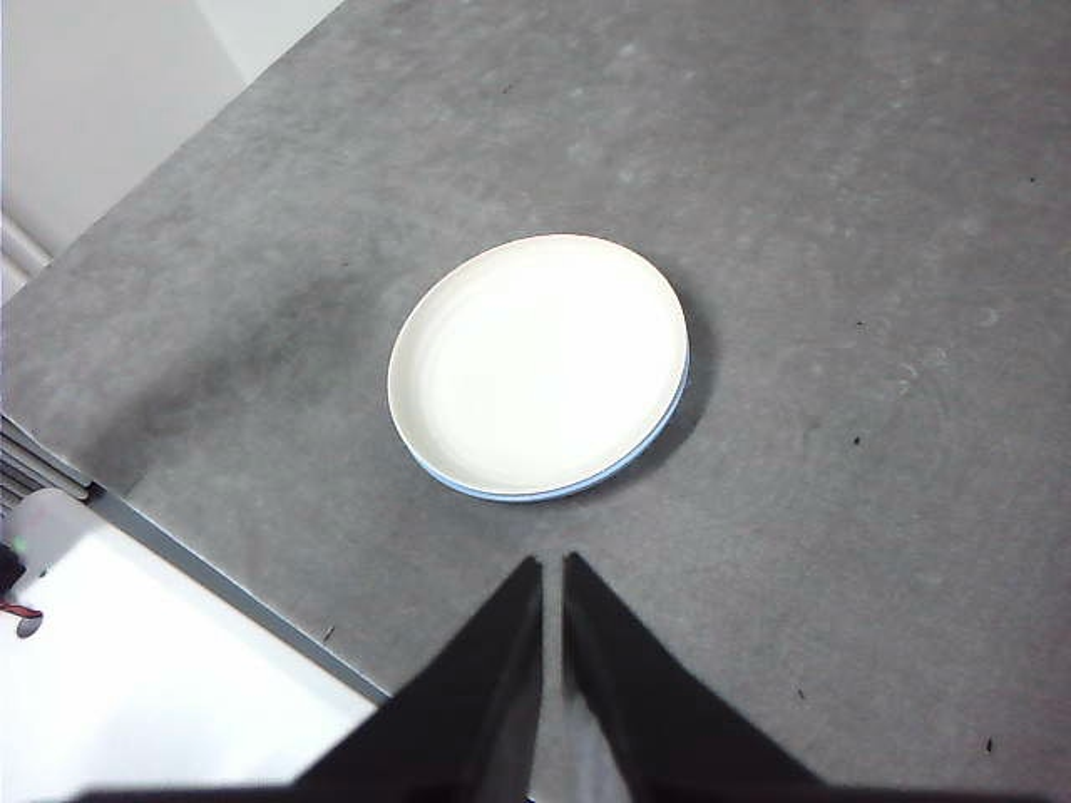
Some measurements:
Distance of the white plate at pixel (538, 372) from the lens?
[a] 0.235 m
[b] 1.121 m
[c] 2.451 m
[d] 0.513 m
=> [d]
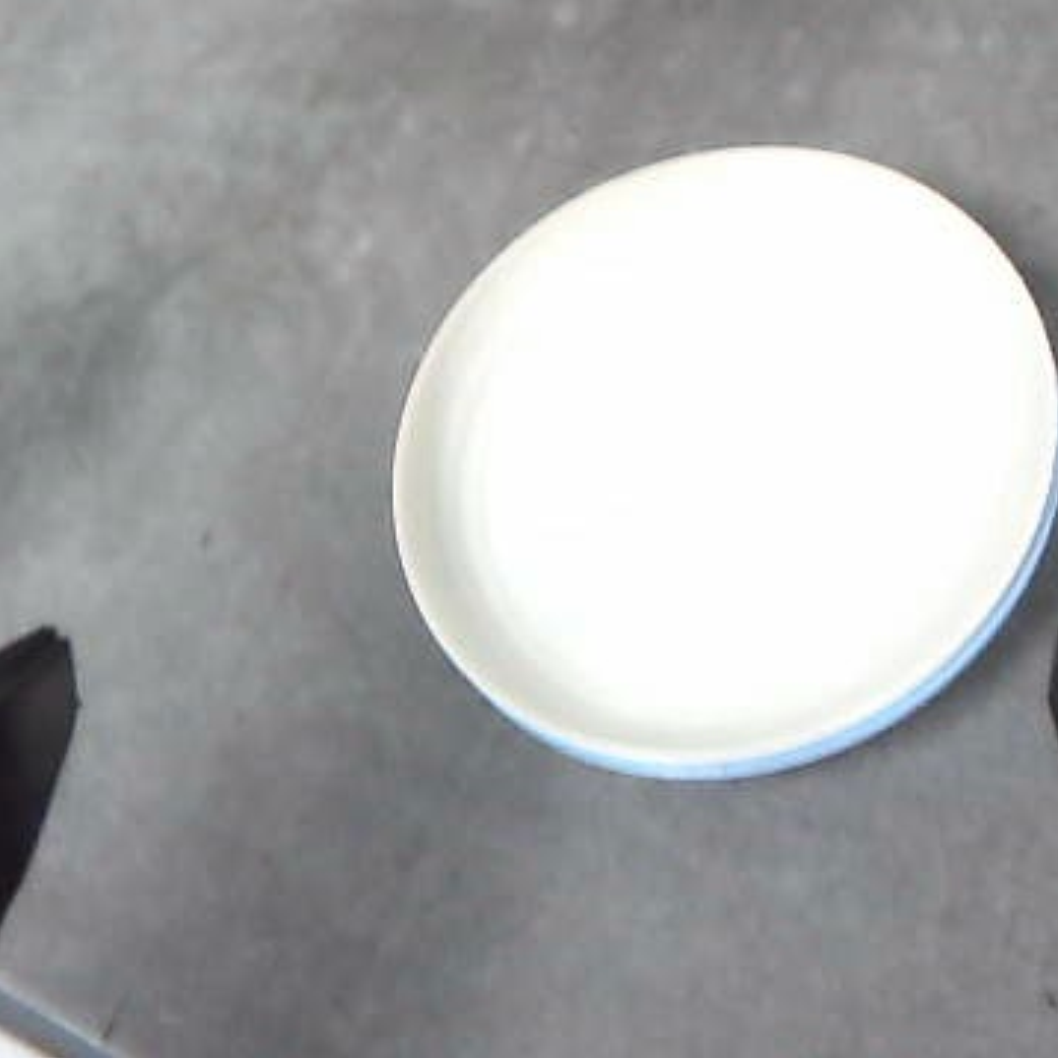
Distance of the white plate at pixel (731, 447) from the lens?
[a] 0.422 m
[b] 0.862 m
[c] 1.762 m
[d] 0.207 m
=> [a]
